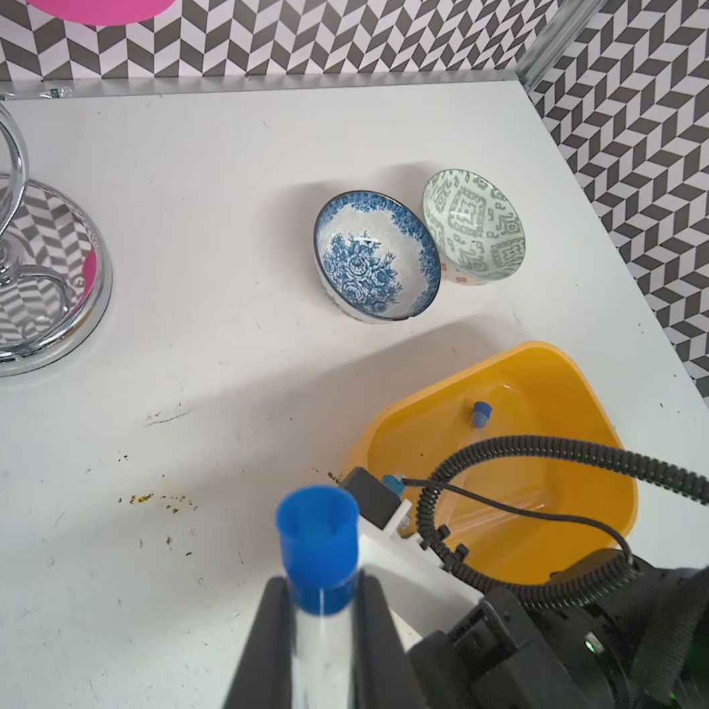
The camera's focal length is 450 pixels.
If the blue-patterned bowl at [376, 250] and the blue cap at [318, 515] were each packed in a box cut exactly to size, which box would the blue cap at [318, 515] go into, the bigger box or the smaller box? The smaller box.
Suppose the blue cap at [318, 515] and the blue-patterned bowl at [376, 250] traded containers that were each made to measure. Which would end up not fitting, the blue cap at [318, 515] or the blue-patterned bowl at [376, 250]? The blue-patterned bowl.
